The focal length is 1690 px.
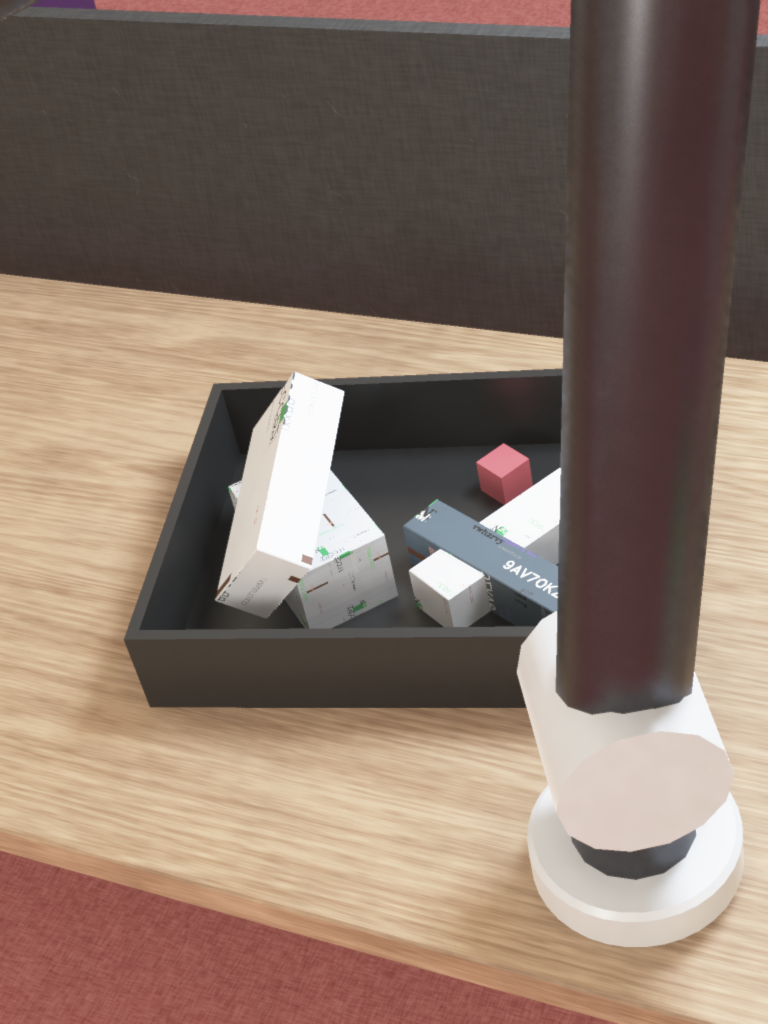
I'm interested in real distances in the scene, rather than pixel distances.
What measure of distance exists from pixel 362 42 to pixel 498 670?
0.626 meters

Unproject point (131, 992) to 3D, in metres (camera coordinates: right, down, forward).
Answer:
(-0.293, 0.558, 1.967)

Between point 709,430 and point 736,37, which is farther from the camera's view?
point 709,430

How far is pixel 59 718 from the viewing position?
50.78 inches

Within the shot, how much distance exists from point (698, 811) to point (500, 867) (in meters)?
0.179

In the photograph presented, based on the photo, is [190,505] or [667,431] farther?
[190,505]

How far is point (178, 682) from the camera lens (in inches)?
49.49

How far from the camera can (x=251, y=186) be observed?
1679 millimetres

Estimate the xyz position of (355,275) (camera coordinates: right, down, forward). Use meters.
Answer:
(-0.029, -0.238, 1.704)

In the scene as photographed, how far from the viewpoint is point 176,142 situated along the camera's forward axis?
1680 millimetres

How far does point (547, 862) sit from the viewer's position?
107.5 centimetres

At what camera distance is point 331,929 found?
111.9 cm

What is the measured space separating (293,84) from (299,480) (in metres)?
0.488

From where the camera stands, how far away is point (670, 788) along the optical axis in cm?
97.3

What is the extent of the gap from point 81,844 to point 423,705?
263mm

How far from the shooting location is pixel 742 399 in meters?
1.434
